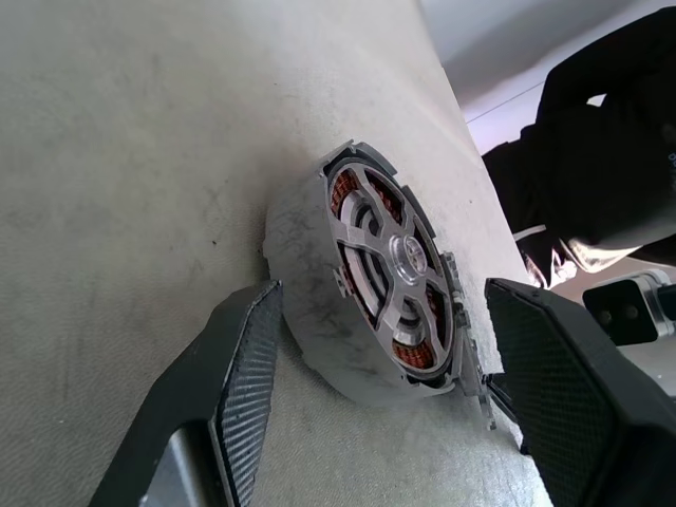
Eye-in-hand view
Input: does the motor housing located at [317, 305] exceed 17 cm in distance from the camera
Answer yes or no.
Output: No.
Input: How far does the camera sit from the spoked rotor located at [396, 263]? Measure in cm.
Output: Somewhere near 14 cm.
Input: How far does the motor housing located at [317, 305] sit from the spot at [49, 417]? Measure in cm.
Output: Around 6 cm, point to point.
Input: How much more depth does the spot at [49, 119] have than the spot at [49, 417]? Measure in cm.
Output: I'd say 2 cm.
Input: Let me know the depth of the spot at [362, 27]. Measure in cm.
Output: 33 cm.
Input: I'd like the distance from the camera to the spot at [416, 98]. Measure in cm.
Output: Around 40 cm.
